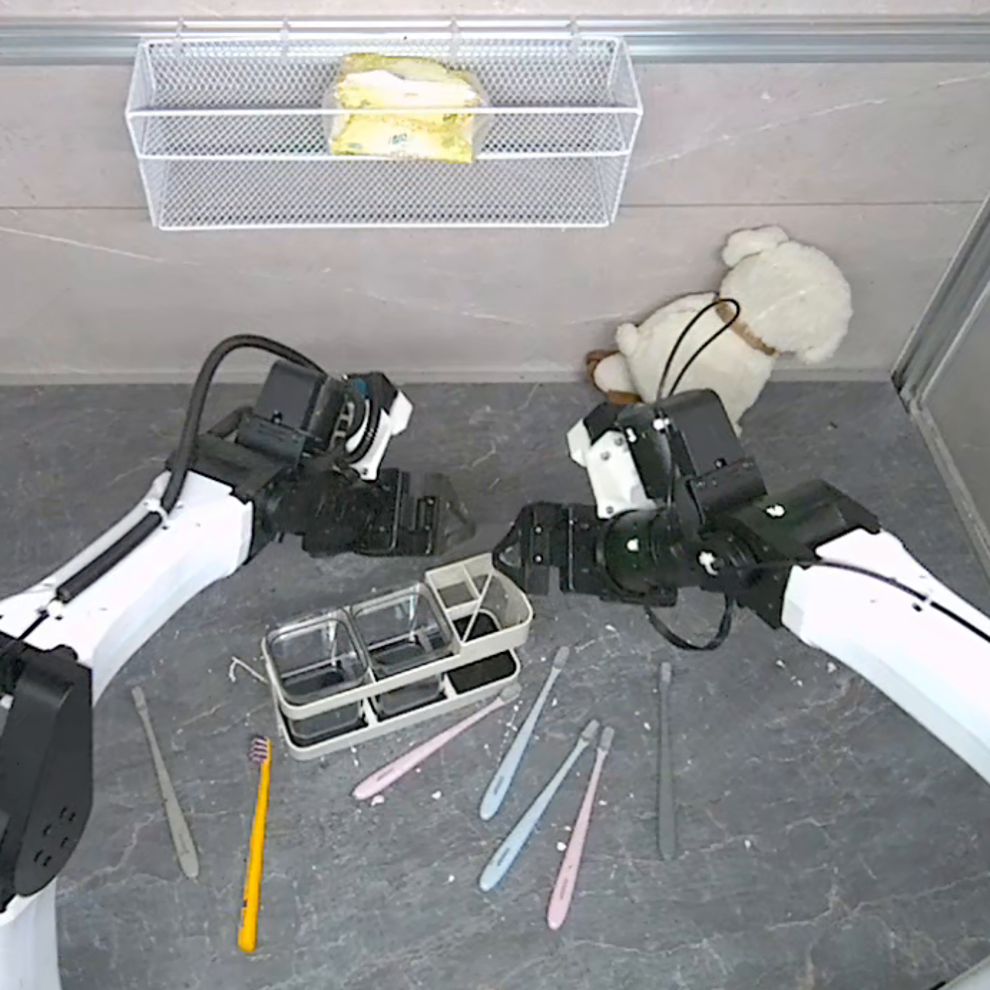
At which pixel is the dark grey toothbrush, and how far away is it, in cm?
(668, 801), 90.6 cm
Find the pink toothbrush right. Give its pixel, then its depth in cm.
(569, 854), 87.6 cm
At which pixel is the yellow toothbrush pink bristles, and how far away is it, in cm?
(248, 937), 83.1 cm
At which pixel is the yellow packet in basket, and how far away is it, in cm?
(397, 106), 89.1 cm
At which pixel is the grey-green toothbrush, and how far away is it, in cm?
(178, 818), 89.4 cm
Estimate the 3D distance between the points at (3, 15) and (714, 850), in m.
0.956
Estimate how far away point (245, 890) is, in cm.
85.8
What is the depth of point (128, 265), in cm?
115.1
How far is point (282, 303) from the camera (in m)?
1.196
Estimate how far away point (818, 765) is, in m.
0.933
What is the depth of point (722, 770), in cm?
93.3
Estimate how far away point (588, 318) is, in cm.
120.4
